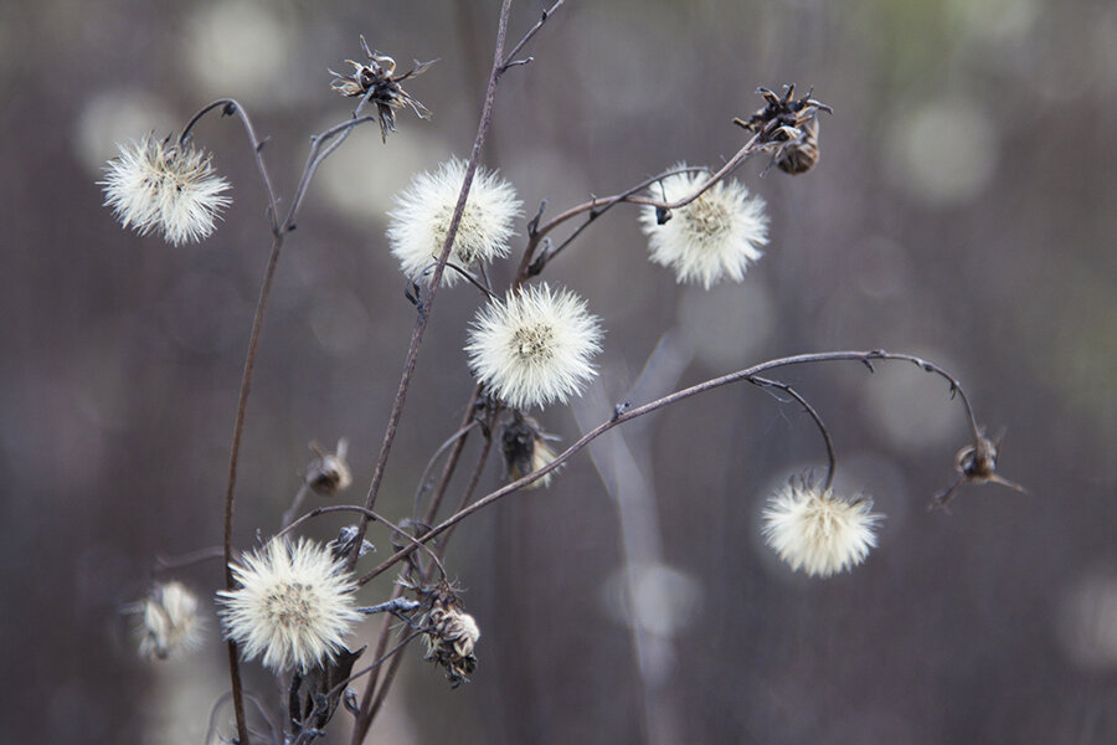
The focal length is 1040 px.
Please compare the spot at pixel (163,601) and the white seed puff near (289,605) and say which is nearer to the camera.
the white seed puff near (289,605)
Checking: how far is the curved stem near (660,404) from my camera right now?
15.2 centimetres
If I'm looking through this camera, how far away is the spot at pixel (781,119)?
16.1 centimetres
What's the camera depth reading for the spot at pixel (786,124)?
16.1 centimetres
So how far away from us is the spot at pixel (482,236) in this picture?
16.2 centimetres
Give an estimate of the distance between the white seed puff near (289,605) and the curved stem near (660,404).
6.0 centimetres
